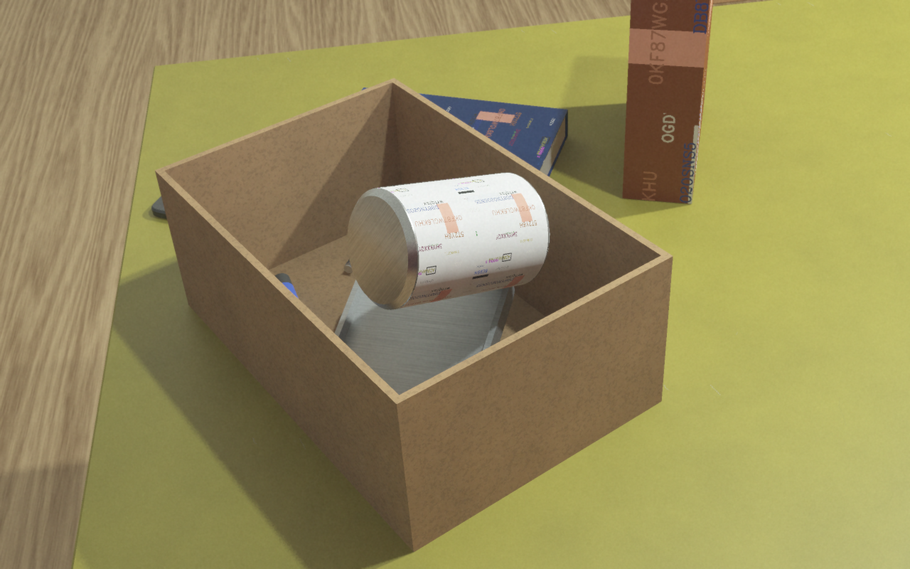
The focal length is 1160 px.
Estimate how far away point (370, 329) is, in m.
0.798
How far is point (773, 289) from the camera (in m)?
0.853
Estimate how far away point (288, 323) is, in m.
0.697
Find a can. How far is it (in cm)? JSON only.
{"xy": [446, 239], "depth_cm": 68.2}
